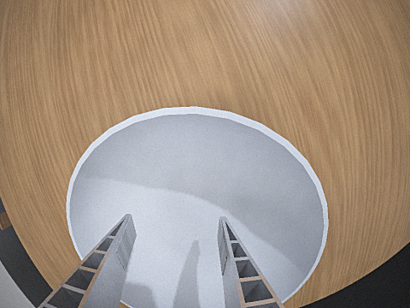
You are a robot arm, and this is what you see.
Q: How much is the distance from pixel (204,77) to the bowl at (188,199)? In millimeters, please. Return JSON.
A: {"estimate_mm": 84}
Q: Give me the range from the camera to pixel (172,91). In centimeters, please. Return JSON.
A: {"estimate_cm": 11.8}
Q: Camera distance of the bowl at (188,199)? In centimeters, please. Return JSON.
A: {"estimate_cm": 12.7}
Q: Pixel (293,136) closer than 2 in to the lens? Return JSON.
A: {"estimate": false}
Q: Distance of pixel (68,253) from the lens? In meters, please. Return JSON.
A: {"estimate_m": 0.154}
